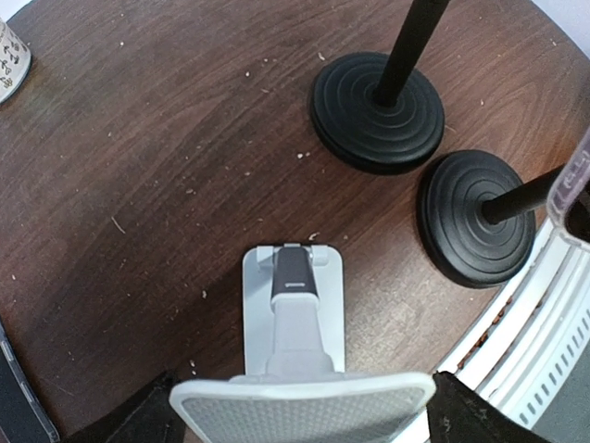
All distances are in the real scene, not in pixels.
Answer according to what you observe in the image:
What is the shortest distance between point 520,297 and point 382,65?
8.93 inches

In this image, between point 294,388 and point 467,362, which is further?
point 467,362

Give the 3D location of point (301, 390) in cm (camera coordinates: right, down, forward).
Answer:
(0.1, 3.6, 6.0)

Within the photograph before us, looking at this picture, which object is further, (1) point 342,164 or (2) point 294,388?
(1) point 342,164

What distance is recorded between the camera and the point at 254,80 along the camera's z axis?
0.800 ft

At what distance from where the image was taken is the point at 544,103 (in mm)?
254

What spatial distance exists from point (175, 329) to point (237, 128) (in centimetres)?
15.7

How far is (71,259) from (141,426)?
0.669ft

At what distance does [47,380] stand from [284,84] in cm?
32.6

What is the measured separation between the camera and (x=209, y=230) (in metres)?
0.216

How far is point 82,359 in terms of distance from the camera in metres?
0.192

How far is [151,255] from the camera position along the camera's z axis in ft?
0.694

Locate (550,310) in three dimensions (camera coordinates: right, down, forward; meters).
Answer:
(0.228, 0.078, 0.205)

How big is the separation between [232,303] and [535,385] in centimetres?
26.8

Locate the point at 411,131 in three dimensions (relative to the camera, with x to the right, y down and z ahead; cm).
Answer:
(8.8, -6.9, 21.9)

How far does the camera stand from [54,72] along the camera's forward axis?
250 mm

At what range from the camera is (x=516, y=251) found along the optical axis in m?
0.202

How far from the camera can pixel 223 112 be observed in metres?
0.237

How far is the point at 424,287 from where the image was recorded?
21.0 cm

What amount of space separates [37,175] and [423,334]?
360 millimetres
